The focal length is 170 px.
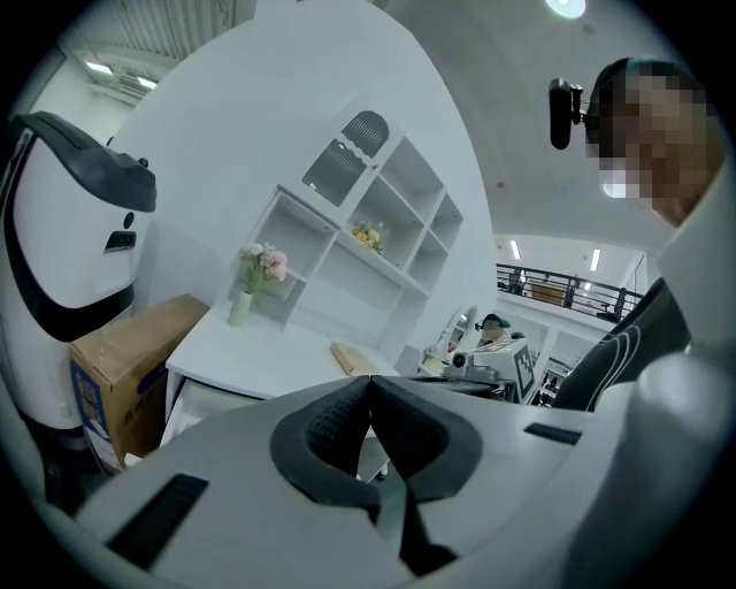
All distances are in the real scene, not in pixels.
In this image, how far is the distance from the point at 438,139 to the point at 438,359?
2075 mm

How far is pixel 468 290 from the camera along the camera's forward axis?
1.86 m

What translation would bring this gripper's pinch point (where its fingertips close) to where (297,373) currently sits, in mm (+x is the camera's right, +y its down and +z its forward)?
(-239, 199, 385)

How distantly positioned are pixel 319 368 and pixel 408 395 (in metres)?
0.61

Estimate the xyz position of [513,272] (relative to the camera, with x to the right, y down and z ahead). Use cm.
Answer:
(453.7, -68.6, 456.9)

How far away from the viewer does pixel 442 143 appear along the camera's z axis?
1.14 m

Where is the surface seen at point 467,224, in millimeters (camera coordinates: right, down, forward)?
(987, -701, 1563)

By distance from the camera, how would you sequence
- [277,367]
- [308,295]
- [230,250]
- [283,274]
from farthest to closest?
1. [308,295]
2. [230,250]
3. [283,274]
4. [277,367]

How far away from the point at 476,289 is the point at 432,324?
906mm

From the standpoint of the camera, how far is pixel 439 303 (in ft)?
5.16

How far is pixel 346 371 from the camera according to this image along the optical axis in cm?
68.0

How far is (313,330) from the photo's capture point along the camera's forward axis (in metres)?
0.98

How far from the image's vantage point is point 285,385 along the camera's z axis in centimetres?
40.8

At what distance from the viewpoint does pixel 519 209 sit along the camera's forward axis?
343.1 centimetres

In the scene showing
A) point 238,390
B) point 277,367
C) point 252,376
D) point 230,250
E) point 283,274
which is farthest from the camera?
point 230,250

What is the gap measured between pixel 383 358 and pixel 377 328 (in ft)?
0.75

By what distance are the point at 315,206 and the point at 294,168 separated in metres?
0.17

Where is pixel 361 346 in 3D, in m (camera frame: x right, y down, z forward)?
(-0.061, 0.375, 1.184)

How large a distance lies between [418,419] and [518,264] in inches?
257.52

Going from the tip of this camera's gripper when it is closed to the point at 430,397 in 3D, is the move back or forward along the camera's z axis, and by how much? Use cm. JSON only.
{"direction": "back", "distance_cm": 3.5}

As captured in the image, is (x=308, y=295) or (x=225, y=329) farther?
(x=308, y=295)

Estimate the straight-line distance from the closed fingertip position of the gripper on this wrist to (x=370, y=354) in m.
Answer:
1.05

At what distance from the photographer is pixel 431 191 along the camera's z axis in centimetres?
105.9

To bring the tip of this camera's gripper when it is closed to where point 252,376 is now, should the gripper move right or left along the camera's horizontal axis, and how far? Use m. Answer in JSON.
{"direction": "left", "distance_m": 0.304}

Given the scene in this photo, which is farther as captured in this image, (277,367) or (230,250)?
(230,250)

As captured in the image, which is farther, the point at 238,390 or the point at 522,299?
the point at 522,299

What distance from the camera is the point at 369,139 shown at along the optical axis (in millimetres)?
666
